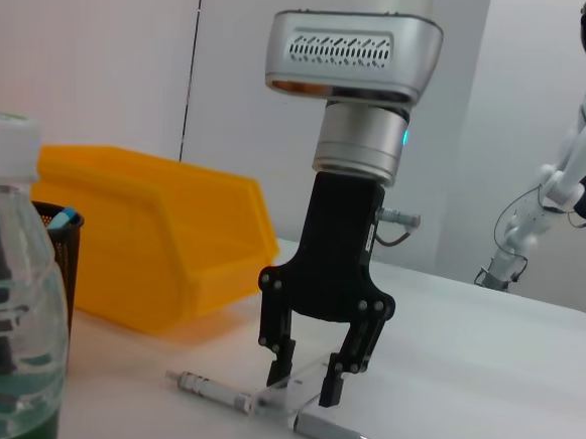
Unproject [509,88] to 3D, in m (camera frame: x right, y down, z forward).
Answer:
(0.858, -0.522, 2.470)

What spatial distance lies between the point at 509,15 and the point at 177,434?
2435 mm

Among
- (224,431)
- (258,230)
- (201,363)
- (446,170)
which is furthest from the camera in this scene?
(446,170)

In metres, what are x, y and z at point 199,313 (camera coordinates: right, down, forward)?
(-0.070, 0.071, 0.458)

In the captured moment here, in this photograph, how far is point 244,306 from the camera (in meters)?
0.581

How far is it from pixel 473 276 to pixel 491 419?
7.506ft

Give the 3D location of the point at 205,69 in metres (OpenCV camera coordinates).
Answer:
(-0.131, -0.224, 0.915)

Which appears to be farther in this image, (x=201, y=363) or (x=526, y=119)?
(x=526, y=119)

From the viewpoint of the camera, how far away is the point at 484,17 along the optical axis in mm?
817

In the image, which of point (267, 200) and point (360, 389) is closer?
point (360, 389)

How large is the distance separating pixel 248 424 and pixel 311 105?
58.5 cm

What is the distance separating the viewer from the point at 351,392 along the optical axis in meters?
0.443

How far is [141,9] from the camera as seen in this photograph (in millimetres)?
765

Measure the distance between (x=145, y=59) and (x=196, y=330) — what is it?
1.431 feet

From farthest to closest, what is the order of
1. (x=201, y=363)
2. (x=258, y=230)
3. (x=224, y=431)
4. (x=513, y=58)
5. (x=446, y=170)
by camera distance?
(x=513, y=58) > (x=446, y=170) > (x=258, y=230) > (x=201, y=363) > (x=224, y=431)

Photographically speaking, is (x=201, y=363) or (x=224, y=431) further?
(x=201, y=363)

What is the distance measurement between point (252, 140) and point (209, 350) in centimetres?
49.3

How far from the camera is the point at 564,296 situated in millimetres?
2460

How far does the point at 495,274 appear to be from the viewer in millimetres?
1991

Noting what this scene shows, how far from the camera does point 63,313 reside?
0.209m

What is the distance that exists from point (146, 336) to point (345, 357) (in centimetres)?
17.8

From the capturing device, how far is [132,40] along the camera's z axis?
0.761 m

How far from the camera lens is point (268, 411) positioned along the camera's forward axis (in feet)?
1.250
